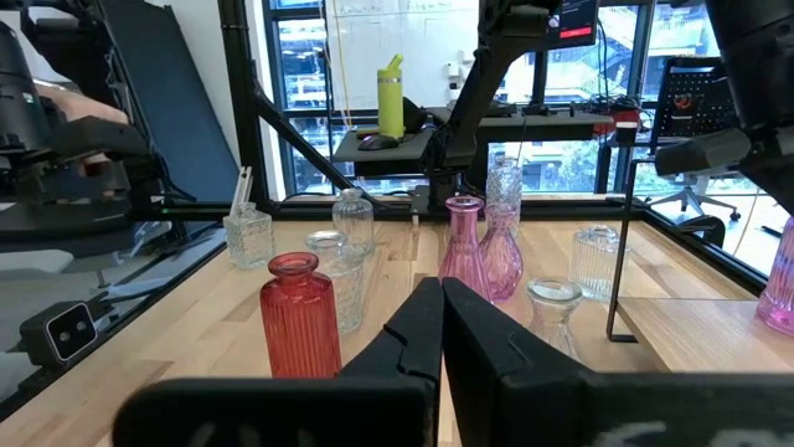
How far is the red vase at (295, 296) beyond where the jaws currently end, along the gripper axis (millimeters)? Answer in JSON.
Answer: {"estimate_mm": 143}
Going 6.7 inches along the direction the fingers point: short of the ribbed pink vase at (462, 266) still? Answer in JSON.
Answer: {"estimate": true}
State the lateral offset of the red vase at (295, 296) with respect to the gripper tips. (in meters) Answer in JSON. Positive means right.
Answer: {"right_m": -0.086}
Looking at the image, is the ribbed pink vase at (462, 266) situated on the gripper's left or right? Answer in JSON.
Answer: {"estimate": "right"}
